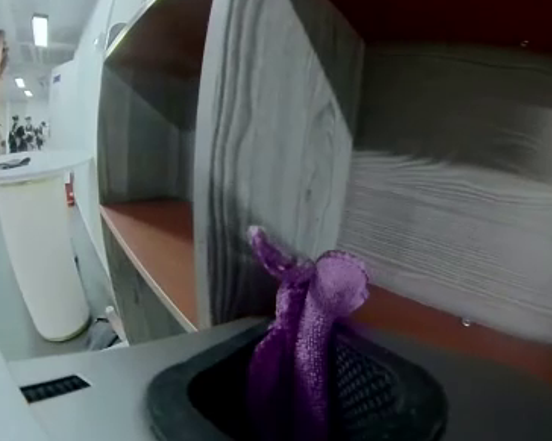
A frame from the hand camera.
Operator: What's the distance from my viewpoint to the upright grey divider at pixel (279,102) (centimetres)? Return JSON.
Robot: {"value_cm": 10.4}
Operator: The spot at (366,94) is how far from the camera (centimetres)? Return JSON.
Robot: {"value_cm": 16.7}
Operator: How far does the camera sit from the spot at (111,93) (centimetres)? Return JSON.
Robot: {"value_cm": 26.4}
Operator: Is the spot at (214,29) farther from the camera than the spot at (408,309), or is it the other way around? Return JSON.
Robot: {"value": "spot at (408,309)"}
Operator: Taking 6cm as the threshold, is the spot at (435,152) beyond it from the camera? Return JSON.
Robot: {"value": true}
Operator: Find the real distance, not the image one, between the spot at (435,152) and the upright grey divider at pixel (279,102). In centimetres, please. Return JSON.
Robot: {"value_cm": 12.3}
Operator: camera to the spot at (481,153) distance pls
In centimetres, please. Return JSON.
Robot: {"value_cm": 11.9}
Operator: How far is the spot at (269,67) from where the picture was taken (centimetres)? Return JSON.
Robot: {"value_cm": 9.2}
